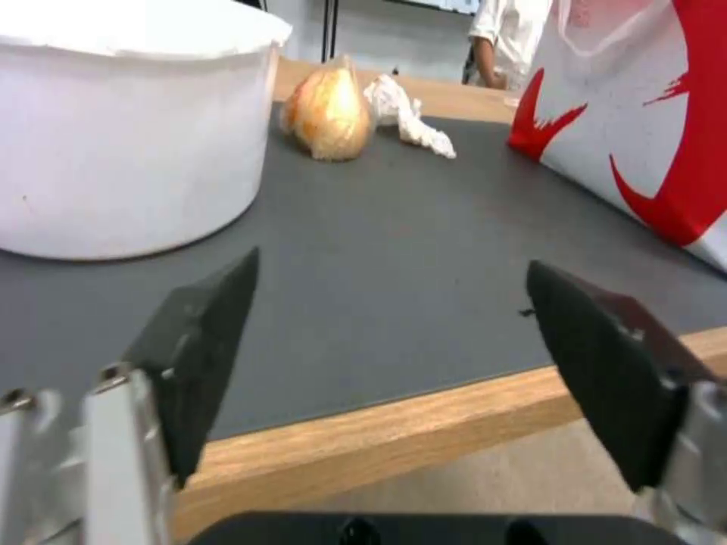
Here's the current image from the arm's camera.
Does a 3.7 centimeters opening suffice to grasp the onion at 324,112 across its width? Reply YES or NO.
NO
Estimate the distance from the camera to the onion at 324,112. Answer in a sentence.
Seen from the camera, the onion at 324,112 lies at a depth of 33.7 centimeters.
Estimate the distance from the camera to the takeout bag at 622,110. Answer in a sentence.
In this image, the depth of the takeout bag at 622,110 is roughly 35.0 centimeters.
